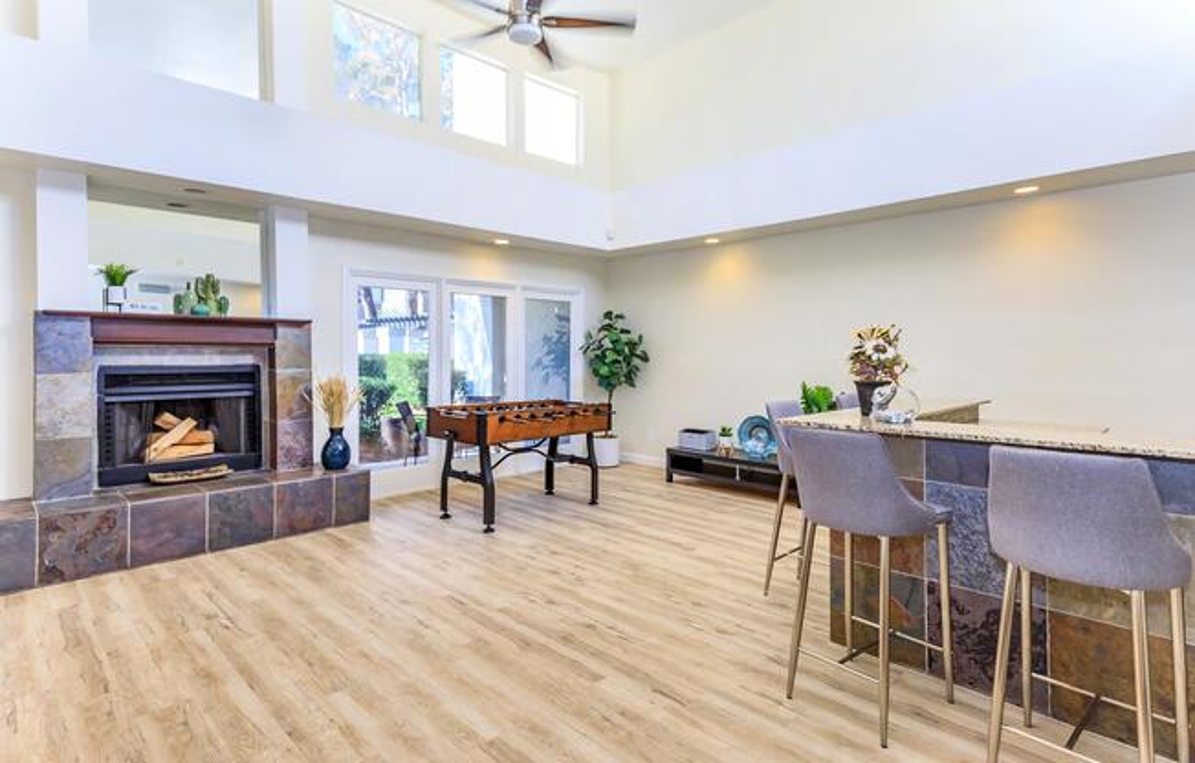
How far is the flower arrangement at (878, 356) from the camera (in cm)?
275.2
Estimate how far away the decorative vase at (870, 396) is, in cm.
280.7
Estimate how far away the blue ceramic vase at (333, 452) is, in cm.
493.8
